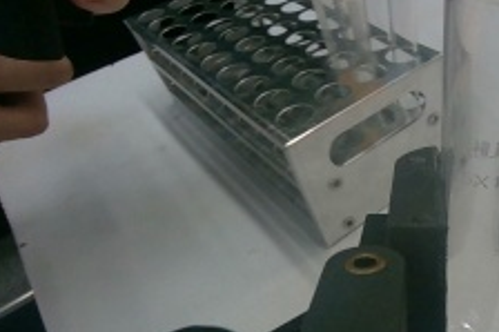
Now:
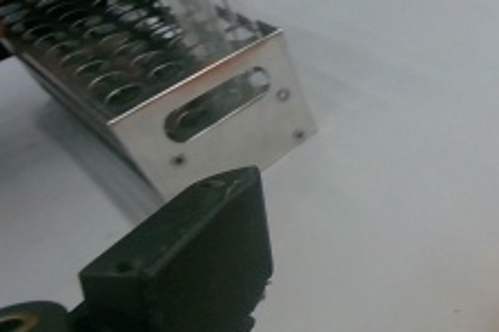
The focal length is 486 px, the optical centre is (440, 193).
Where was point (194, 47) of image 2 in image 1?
[354, 68]
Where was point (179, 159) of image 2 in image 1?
[336, 182]
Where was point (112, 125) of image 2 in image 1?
[288, 148]
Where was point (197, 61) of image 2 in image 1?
[361, 82]
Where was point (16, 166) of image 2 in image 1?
[150, 169]
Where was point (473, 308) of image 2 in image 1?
out of view
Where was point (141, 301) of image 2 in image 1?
on the gripper
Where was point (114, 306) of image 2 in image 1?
on the gripper
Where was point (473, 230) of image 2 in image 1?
out of view
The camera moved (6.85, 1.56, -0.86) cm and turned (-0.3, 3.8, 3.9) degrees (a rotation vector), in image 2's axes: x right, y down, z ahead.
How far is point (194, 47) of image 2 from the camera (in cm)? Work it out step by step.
Same point in image 1: (354, 68)
Lens distortion: small
Corrected for the turn = (354, 68) rotated by (0.3, -3.8, -3.9) degrees = (312, 71)
Disparity in x = 312 - 194 = 118 px
Pixels from centre = 312 - 440 = -128 px
Depth = (focal length · move right - pixels from centre · move ahead) / disparity = (486 · 6.85 - (-128) · (-0.86)) / 118 = (3329.1 - 110.08) / 118 = 3219.02 / 118 = 27.3 cm
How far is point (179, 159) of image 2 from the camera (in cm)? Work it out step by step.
Same point in image 1: (336, 182)
Lens distortion: small
Corrected for the turn = (336, 182) rotated by (0.3, -3.8, -3.9) degrees = (301, 188)
Disparity in x = 301 - 179 = 122 px
Pixels from centre = 301 - 440 = -139 px
Depth = (focal length · move right - pixels from centre · move ahead) / disparity = (486 · 6.85 - (-139) · (-0.86)) / 122 = (3329.1 - 119.54) / 122 = 3209.56 / 122 = 26.3 cm
